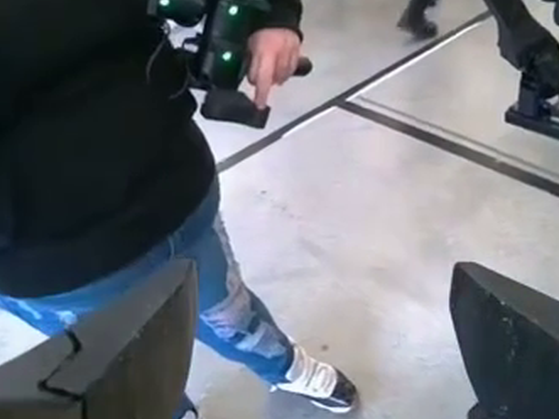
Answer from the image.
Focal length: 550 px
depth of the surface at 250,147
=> 253.4 centimetres
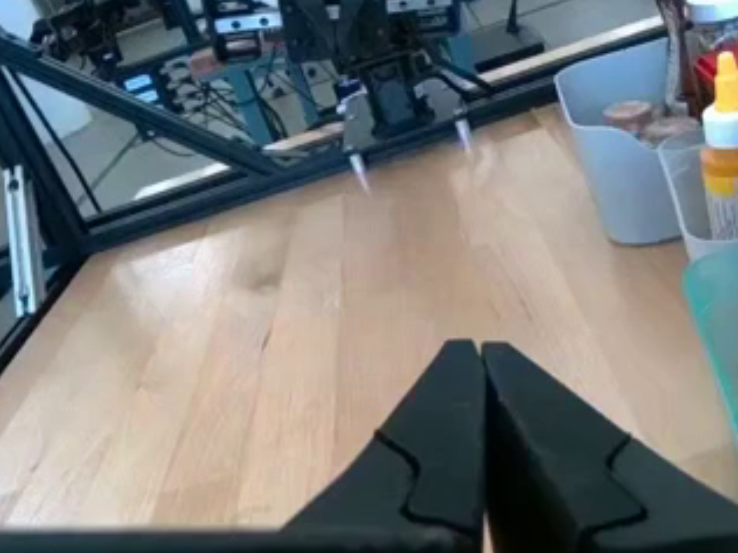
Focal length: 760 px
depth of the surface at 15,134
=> 73.4 centimetres
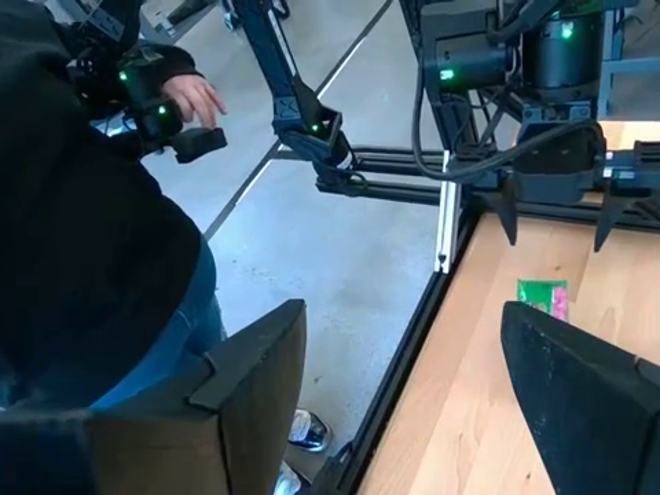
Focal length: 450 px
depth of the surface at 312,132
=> 66.6 centimetres
